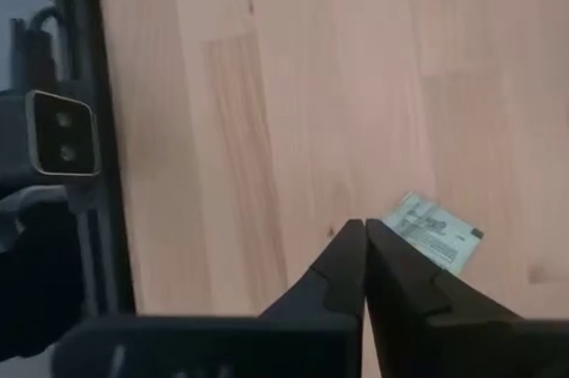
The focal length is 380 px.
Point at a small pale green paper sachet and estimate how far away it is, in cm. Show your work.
Pixel: (440, 235)
Opposite edges: (395, 208), (471, 255)
Size in the image = sqrt((471 - 395)**2 + (255 - 208)**2) = 89 px
True size ~ 5.0 cm
Depth = focal length * true size / size in the image = 380 * 5.0 / 89 = 21.3 cm
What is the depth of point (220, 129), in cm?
22.7
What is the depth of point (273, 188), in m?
0.224
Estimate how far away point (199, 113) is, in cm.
22.8
